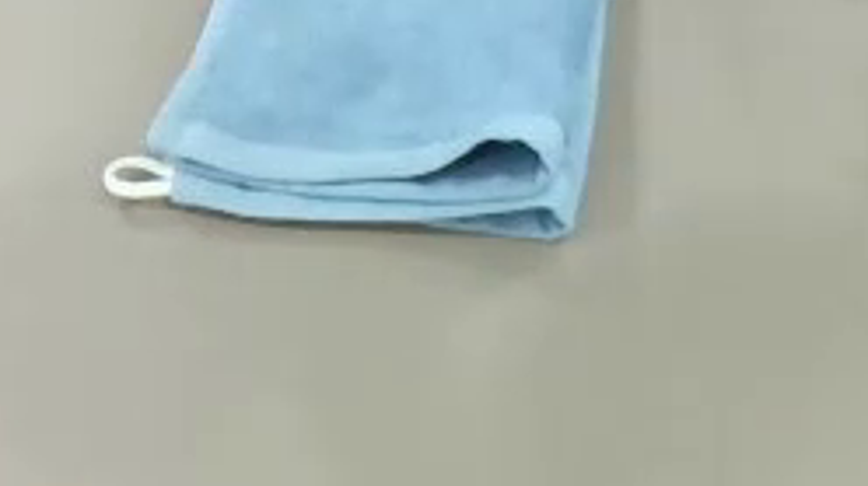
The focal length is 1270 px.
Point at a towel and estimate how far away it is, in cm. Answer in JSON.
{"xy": [393, 68], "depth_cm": 53.9}
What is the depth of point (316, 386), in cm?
46.2
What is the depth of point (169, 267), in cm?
49.1
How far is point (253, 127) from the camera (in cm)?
52.5
